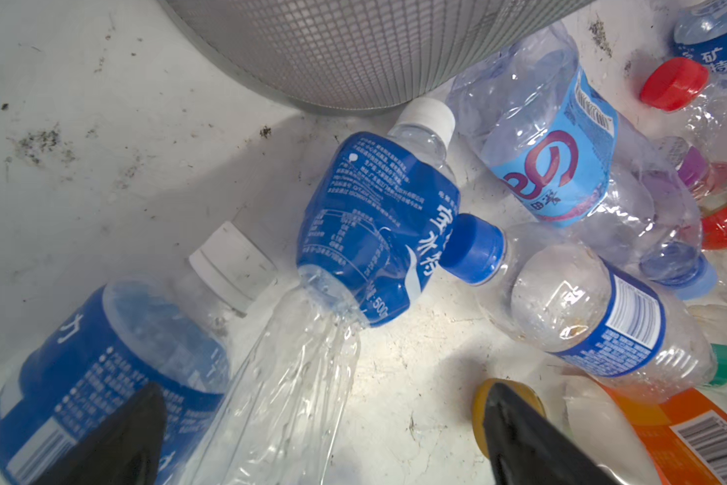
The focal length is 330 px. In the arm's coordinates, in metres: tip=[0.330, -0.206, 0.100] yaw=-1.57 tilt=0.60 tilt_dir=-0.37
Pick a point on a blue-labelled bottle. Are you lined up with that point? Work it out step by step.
Blue-labelled bottle: pixel (377, 224)
Spot straight below the gripper: (286, 333)
Gap right in the picture ~ 0.025 m
Gap up in the picture ~ 0.049 m
Picture right, in the arm's axes = (cos(yaw), sin(yaw)) = (cos(-1.57), sin(-1.57)) = (0.001, -1.000)
Picture up, in the arm's axes = (-sin(yaw), cos(yaw)) = (1.000, 0.001)
Move = gap right * picture right + gap up * picture up = 0.025 * (0.001, -1.000) + 0.049 * (1.000, 0.001) = (0.049, -0.025) m
Goal = tip + move = (0.330, -0.206) + (0.049, -0.025) = (0.379, -0.231) m
Length of the move = sqrt(0.049**2 + (-0.025)**2) = 0.055 m
Lined up (within 0.02 m)? 0.055 >= 0.02, so no
